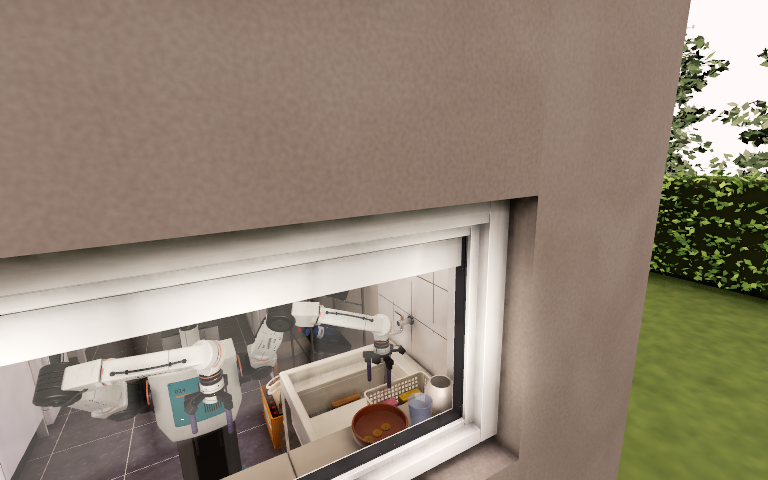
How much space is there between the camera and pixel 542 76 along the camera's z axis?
66.9 cm

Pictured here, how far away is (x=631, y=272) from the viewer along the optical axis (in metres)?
0.971

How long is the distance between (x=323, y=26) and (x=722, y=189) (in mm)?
6247

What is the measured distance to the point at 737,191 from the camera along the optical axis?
462.3 cm

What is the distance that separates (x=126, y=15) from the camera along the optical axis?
0.368 meters

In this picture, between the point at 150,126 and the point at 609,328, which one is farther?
the point at 609,328

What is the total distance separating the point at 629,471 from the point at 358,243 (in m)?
2.628

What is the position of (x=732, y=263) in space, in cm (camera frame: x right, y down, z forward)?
(463.5, 31.3, 478.1)

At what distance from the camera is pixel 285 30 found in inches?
17.43

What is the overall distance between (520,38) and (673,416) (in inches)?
127.77

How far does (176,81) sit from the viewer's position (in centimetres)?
39.9

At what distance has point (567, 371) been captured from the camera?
2.985 feet

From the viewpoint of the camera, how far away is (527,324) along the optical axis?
0.798 m

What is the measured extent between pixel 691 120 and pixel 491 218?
10546 mm

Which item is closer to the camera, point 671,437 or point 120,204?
point 120,204

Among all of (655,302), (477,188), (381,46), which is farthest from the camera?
(655,302)

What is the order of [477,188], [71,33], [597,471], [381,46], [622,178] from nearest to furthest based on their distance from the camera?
[71,33] < [381,46] < [477,188] < [622,178] < [597,471]

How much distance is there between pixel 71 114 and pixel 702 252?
258.54 inches

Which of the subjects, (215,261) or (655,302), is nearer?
(215,261)

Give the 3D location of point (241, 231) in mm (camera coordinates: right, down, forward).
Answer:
(-210, -13, 530)

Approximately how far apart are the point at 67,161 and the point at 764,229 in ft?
21.361

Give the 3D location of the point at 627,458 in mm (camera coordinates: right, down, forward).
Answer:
(1568, 1407, 2315)

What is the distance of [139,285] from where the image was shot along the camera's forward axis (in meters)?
0.506
